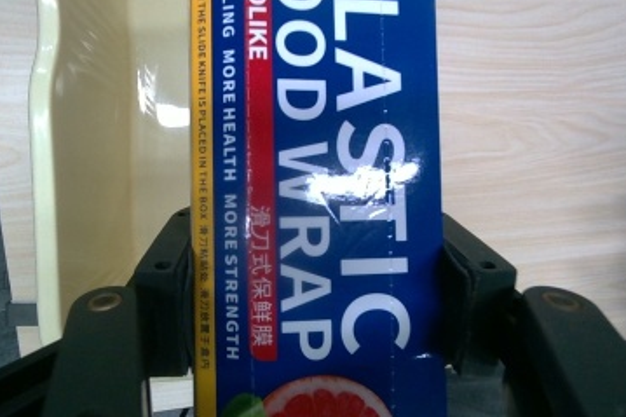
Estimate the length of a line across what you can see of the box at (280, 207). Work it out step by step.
Actual size ≈ 5.4 cm
Edges: (192, 209), (439, 204)
Size in the image = √((439 − 192)² + (209 − 204)²) = 247 px
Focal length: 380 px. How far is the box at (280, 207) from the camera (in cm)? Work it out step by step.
Depth = focal length × actual size ÷ size in the image = 380 × 5.4 ÷ 247 = 8.3 cm
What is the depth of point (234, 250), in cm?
7.9
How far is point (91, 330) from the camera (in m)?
0.060
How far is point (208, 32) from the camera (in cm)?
8.1
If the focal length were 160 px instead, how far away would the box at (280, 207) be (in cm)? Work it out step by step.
Depth = focal length × actual size ÷ size in the image = 160 × 5.4 ÷ 247 = 3.5 cm
